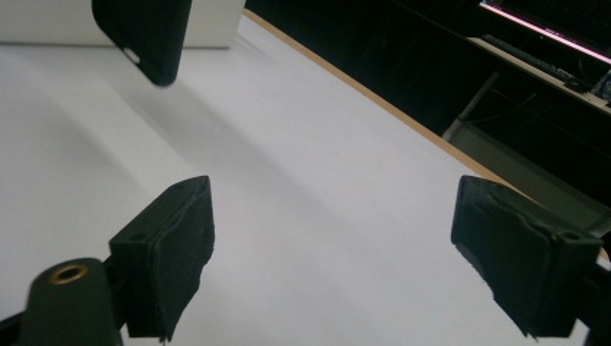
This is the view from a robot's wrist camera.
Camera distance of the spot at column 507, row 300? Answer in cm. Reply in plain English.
Roughly 7.1cm.
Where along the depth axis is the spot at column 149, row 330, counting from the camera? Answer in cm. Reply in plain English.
Around 6.6cm.
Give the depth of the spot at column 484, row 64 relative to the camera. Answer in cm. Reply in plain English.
It's 100.1cm away.
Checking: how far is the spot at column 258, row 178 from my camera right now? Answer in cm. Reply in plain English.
About 25.9cm.
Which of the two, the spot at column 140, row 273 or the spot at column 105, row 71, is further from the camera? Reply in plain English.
It would be the spot at column 105, row 71.
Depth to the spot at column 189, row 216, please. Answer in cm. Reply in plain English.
Estimated at 7.8cm.
